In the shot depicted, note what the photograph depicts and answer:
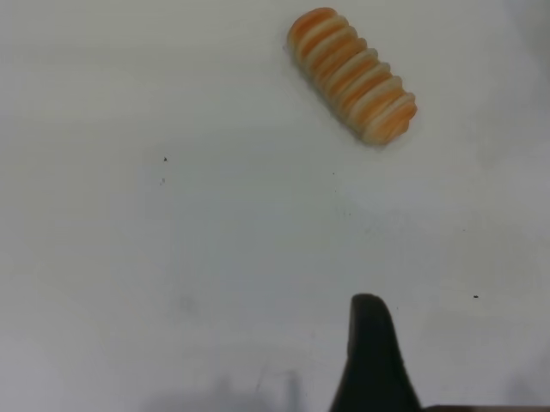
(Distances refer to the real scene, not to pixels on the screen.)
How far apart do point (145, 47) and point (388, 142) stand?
24.8 cm

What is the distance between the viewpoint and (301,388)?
0.420m

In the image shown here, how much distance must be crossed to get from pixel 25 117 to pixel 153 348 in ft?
0.791

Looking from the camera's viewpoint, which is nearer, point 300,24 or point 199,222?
point 199,222

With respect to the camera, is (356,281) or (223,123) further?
(223,123)

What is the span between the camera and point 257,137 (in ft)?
1.602

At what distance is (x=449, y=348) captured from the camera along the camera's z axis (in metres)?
0.438

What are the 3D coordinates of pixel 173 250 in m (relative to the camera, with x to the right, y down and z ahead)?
(-0.092, 0.032, 0.450)

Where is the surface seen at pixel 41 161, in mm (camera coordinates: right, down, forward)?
(-210, -45, 468)

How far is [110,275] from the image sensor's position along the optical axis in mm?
440

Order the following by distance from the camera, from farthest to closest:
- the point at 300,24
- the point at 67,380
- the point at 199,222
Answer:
the point at 300,24 → the point at 199,222 → the point at 67,380

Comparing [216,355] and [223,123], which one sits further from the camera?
[223,123]

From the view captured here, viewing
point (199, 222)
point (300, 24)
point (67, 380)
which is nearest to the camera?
point (67, 380)

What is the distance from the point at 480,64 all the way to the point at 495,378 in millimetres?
298

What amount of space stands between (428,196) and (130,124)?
28.0cm

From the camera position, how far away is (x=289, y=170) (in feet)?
1.575

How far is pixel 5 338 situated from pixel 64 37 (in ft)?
0.926

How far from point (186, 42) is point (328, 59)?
143 millimetres

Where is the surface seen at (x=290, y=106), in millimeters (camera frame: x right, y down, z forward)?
(9, -102, 501)

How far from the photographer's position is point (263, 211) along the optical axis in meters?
0.466

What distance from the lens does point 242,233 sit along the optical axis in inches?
18.04

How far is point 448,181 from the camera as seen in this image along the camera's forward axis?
0.486 metres

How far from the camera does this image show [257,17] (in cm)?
52.9
